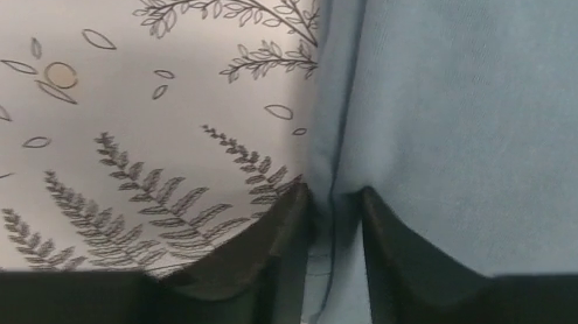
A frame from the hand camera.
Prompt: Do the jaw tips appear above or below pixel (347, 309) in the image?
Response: Above

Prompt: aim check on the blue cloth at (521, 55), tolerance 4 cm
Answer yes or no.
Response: No

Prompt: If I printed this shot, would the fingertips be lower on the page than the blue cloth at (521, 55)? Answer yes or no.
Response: Yes

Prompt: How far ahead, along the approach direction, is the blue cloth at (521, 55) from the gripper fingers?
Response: 0.019 m

